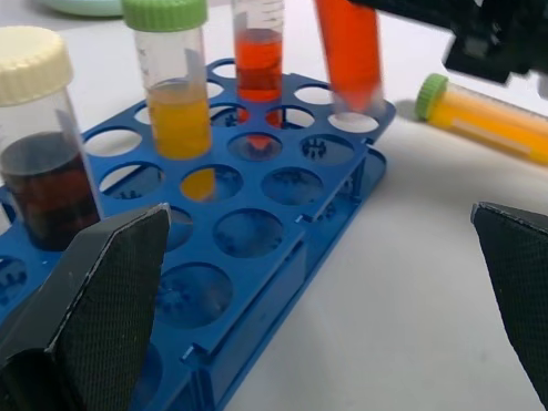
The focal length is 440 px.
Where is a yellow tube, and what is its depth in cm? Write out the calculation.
Position in the image: (531, 136)
Edge pixels: (495, 148), (511, 105)
Span in the image = sqrt((511 - 495)^2 + (148 - 105)^2) = 46 px
True span: about 3.2 cm
Distance = focal length * true span / span in the image = 440 * 3.2 / 46 = 30.6 cm
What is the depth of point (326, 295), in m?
0.205
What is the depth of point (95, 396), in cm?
6.5
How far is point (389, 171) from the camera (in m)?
0.284
